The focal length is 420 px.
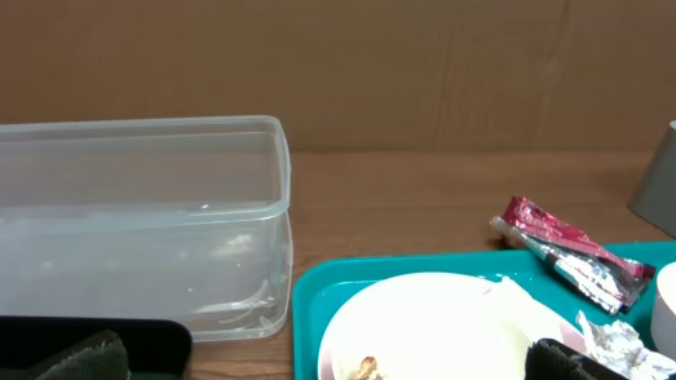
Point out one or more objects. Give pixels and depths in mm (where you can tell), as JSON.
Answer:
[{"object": "plate", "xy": [442, 361], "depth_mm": 273}, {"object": "tub", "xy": [107, 217]}]

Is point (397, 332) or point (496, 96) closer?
point (397, 332)

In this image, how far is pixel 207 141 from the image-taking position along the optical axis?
0.420 m

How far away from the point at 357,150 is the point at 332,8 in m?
0.197

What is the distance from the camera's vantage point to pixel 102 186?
0.433 metres

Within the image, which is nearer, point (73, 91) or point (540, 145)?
point (73, 91)

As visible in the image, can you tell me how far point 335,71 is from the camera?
572mm

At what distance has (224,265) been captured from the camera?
287mm

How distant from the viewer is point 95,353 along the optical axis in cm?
8.1

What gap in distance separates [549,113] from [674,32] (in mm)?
177

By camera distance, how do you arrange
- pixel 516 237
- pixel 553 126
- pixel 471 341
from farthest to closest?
pixel 553 126 > pixel 516 237 > pixel 471 341

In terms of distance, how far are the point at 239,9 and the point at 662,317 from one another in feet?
1.719

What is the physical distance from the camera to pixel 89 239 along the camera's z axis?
0.835 feet

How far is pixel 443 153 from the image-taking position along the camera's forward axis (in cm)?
62.5

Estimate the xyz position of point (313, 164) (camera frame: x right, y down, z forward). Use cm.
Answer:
(-3.4, -3.4, 58.0)

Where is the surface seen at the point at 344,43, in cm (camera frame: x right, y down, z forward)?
(0.8, -19.1, 55.5)

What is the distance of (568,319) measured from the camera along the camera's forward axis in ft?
1.074

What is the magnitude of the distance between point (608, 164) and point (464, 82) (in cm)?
23.9
